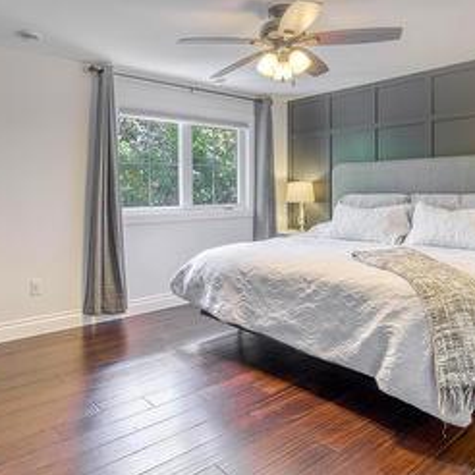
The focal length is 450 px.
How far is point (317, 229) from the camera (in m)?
4.148
